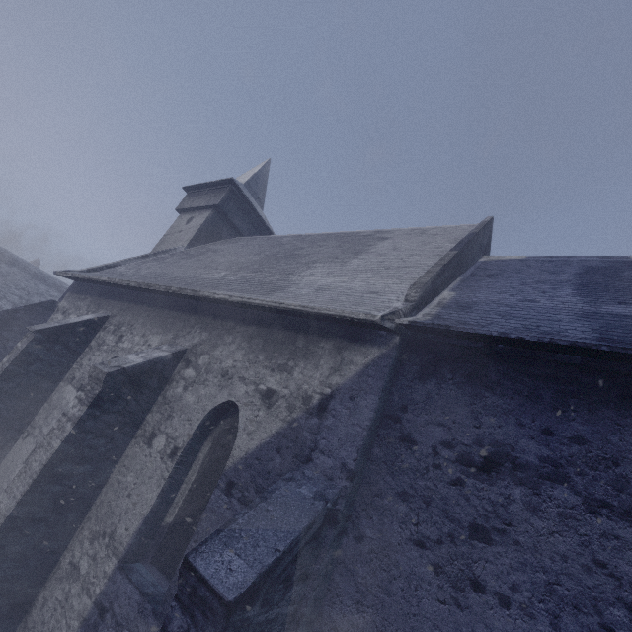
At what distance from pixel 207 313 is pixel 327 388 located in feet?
12.2

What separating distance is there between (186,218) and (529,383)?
58.1 ft

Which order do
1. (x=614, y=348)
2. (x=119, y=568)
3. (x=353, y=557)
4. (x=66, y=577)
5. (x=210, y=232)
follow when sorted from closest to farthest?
(x=614, y=348) → (x=353, y=557) → (x=119, y=568) → (x=66, y=577) → (x=210, y=232)

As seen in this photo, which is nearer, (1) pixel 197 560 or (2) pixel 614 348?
(1) pixel 197 560

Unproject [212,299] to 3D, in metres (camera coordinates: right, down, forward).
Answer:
(-2.16, -0.34, 6.62)

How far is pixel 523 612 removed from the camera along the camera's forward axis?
9.41 ft

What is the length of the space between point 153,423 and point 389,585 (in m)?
4.71

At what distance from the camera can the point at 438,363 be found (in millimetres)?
4414

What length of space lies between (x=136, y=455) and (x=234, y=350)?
8.33ft

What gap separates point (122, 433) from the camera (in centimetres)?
584

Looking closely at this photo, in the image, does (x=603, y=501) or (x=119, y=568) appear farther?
(x=119, y=568)

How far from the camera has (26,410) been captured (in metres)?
8.02

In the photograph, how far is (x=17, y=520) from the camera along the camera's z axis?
475 centimetres

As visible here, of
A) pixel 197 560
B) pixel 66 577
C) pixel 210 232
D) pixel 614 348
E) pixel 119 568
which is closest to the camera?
pixel 197 560

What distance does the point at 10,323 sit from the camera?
11.2 m

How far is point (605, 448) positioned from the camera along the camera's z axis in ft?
10.4

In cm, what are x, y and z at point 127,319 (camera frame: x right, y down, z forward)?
(-516, 9, 866)

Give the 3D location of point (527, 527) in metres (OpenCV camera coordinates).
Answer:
(2.11, 2.11, 3.15)

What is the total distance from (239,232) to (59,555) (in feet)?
49.0

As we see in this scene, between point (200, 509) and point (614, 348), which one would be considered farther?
point (200, 509)

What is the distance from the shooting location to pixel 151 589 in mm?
4426

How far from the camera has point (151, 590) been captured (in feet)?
14.4

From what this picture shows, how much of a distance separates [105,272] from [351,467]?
494 inches
